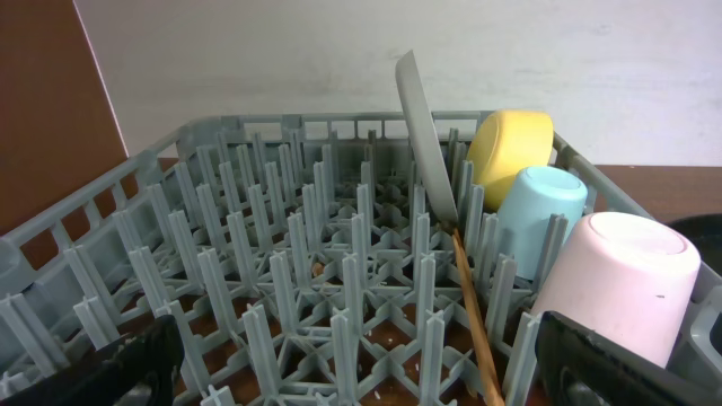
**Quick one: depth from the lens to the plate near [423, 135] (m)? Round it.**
The depth is 0.31 metres.

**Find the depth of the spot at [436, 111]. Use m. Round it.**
Estimated at 0.58 metres.

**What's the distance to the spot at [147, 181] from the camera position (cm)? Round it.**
It's about 43 centimetres away.

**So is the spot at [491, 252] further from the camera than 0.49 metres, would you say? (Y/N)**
N

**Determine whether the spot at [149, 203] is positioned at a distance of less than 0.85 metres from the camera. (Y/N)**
Y

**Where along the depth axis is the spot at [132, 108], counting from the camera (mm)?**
654 millimetres or so.

